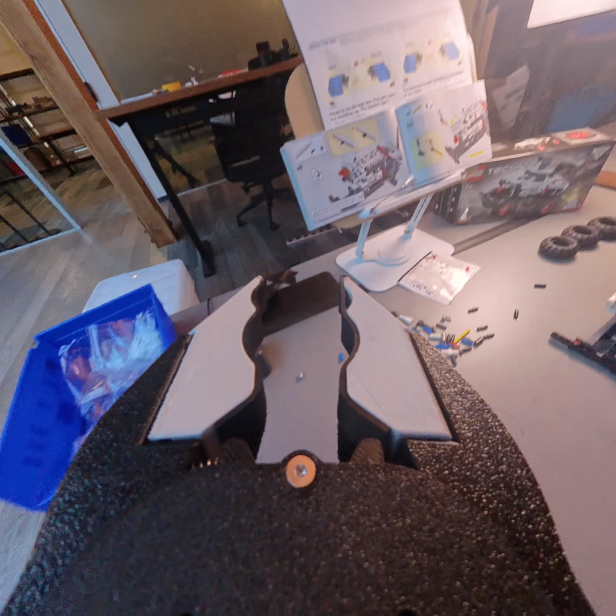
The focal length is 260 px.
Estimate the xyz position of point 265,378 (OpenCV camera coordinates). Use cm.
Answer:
(-7.1, 11.8, 43.3)

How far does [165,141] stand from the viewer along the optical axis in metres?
4.06

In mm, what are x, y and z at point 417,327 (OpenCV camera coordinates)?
(188, 33, 443)

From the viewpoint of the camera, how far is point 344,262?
1.996 ft

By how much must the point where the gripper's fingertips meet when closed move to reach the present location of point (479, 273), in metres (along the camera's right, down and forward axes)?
(0.337, -0.053, 0.356)

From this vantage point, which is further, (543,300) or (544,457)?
(543,300)

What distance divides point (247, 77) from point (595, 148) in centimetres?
138.9

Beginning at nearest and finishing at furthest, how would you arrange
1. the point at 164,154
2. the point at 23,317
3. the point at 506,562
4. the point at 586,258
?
the point at 506,562 → the point at 586,258 → the point at 23,317 → the point at 164,154

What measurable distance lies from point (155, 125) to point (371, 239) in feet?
4.44

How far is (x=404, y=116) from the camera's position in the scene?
16.11 inches

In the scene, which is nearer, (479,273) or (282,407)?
(282,407)

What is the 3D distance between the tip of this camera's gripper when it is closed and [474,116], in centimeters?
52.2

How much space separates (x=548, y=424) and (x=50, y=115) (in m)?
7.28

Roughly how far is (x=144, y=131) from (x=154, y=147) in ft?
6.24

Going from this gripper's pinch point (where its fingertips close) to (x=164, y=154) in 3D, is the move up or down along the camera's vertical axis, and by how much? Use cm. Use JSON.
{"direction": "up", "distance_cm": 182.0}

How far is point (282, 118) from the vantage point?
1.93m

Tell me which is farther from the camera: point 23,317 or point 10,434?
point 23,317

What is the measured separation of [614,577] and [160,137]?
18.371ft

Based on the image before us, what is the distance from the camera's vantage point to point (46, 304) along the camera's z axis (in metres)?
2.06

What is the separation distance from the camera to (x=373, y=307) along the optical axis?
4.31 inches

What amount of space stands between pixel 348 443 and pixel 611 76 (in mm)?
904

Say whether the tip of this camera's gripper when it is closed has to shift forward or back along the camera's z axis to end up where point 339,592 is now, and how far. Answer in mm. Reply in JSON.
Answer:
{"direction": "back", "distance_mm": 114}

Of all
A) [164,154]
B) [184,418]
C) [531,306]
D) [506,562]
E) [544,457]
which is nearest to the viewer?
[506,562]

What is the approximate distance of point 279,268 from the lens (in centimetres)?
184.2

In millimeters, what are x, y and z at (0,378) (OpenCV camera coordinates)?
(-1858, 424, 1562)

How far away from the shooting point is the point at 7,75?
3.98 metres

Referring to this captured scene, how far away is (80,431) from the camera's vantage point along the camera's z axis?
42.3 centimetres
